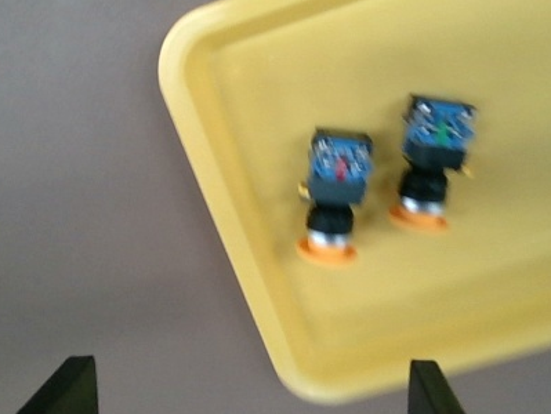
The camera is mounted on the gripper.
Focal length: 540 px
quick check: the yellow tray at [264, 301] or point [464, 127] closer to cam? point [464, 127]
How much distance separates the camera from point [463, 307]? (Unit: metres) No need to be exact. 0.37m
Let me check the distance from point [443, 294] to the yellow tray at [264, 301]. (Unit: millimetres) 124mm
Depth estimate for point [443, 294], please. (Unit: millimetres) 368mm
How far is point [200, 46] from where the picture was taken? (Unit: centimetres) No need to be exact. 30cm
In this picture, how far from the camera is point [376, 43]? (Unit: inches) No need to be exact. 12in
